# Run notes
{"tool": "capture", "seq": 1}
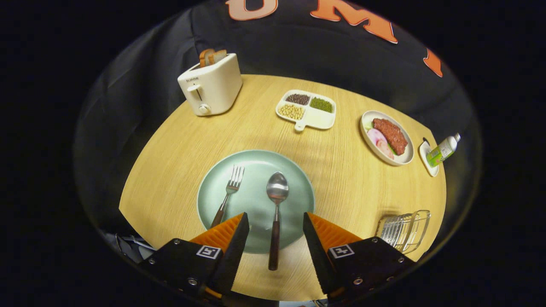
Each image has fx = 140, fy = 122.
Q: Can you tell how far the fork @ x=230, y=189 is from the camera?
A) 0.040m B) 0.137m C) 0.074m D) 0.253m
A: D) 0.253m
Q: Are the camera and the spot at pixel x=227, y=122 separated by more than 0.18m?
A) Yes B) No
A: A) Yes
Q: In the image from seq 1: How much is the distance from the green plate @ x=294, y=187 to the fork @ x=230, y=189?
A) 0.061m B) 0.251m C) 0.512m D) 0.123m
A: D) 0.123m
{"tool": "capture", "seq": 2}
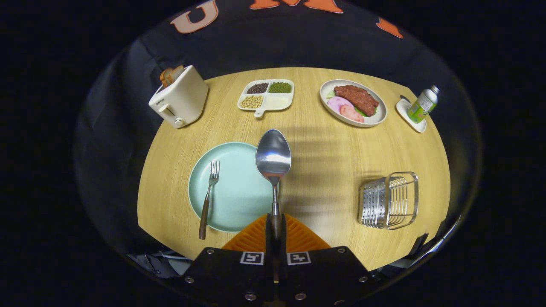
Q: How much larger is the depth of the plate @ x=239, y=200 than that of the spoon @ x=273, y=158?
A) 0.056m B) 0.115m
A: B) 0.115m
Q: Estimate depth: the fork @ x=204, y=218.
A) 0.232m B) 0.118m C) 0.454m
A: A) 0.232m
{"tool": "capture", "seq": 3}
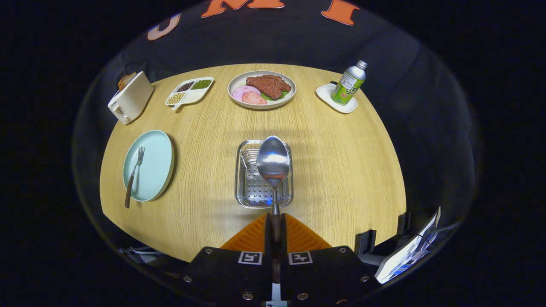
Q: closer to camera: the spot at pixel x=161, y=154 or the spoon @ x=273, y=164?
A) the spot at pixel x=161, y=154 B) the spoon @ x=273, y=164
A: B) the spoon @ x=273, y=164
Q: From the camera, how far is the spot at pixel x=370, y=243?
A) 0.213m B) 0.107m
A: A) 0.213m
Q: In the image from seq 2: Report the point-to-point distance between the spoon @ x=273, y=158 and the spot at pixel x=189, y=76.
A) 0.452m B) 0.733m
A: A) 0.452m
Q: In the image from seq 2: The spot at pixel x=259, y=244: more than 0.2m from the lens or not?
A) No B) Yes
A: A) No
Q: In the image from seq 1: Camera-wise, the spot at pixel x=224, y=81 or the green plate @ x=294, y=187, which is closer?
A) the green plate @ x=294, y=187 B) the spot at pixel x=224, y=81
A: A) the green plate @ x=294, y=187
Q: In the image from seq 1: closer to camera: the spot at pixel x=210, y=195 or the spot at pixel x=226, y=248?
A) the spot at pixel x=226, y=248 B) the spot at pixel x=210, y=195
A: A) the spot at pixel x=226, y=248
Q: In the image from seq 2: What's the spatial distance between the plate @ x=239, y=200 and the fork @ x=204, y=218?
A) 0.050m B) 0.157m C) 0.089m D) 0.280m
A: C) 0.089m
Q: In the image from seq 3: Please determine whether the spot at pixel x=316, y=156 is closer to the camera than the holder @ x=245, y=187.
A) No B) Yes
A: A) No
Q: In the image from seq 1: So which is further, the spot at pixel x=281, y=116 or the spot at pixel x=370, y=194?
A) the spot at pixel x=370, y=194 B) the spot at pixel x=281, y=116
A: B) the spot at pixel x=281, y=116
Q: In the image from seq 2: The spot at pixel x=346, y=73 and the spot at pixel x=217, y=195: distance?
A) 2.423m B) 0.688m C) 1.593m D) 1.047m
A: B) 0.688m
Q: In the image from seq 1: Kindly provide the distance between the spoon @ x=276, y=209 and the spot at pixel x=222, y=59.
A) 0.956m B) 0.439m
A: B) 0.439m
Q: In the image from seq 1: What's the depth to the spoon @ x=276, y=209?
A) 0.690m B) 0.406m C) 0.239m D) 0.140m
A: C) 0.239m
